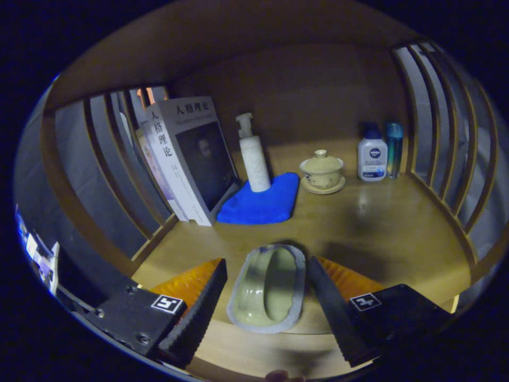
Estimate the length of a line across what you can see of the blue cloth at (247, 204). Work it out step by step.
True span ≈ 14.2 cm
Edges: (220, 210), (296, 195)
Span in the image = √((296 − 220)² + (210 − 195)²) = 77 px
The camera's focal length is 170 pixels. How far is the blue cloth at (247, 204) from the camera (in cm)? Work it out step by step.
Depth = focal length × true span / span in the image = 170 × 14.2 / 77 = 31.4 cm
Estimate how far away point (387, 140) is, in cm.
27.0
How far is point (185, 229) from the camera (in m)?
0.303
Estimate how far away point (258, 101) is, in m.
0.299
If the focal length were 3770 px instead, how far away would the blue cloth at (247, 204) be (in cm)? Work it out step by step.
Depth = focal length × true span / span in the image = 3770 × 14.2 / 77 = 695.2 cm
